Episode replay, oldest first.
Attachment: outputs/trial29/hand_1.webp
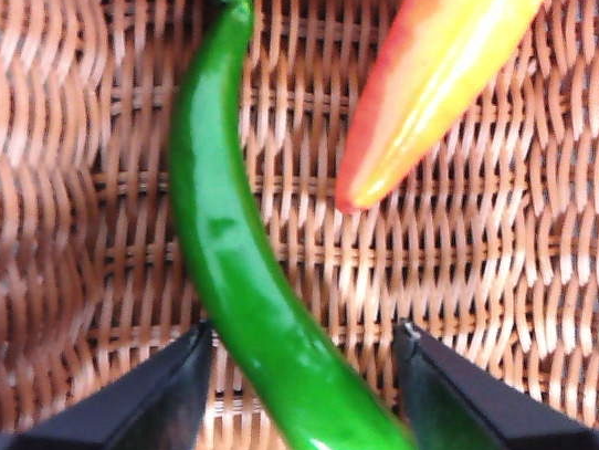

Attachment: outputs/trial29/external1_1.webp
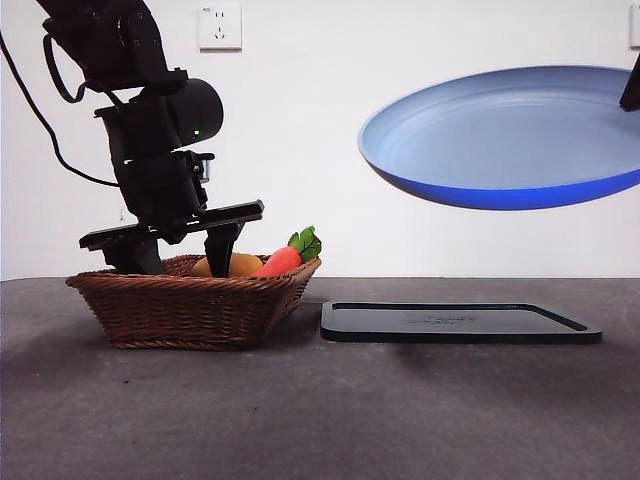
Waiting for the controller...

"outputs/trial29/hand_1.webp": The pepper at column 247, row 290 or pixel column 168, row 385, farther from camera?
pepper at column 247, row 290
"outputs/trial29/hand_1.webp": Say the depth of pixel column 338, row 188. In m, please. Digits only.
0.140
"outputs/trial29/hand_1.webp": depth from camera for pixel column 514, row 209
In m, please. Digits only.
0.158
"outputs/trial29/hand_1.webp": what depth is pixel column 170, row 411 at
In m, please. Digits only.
0.088
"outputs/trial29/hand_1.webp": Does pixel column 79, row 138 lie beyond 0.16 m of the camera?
No.
